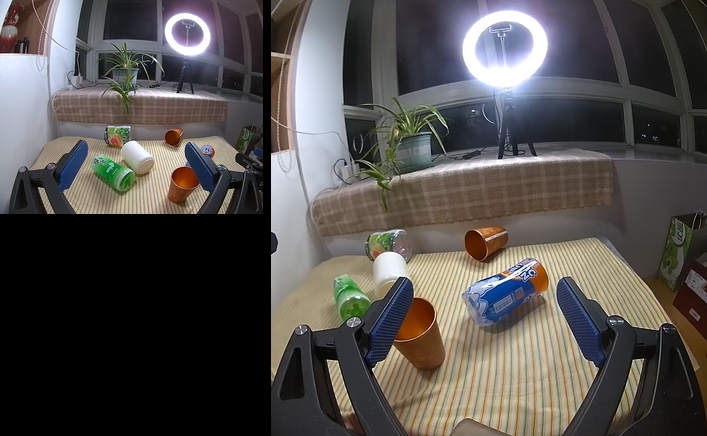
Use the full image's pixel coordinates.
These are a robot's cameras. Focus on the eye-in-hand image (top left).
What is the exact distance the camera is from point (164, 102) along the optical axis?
1.657 ft

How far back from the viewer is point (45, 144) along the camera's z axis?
16.31 inches

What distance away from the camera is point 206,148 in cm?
33.1

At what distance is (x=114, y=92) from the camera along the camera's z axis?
525mm

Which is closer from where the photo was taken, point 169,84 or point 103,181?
point 103,181

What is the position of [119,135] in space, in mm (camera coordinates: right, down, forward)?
(-43, 102, 423)

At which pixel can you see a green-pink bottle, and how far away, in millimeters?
[117, 136], 424 millimeters

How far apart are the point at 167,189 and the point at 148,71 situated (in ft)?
3.856

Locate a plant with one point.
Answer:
(124, 73)

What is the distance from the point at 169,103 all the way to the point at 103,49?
0.967 metres

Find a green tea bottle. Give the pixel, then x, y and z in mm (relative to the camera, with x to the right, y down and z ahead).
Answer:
(114, 172), at (-43, 158, 253)

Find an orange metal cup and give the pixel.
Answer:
(181, 184)

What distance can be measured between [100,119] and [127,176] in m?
0.324

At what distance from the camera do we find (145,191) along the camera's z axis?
253 mm

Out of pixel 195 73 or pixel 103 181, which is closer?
pixel 103 181

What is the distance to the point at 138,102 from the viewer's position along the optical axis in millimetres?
505

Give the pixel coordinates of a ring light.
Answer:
(187, 34)

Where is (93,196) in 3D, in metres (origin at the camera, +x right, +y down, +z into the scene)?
(-0.098, 0.229, 0.226)

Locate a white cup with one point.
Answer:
(137, 157)

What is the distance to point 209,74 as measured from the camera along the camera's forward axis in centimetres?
124.6

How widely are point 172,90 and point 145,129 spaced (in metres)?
0.299

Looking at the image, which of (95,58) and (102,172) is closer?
(102,172)

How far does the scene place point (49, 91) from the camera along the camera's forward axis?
483 mm
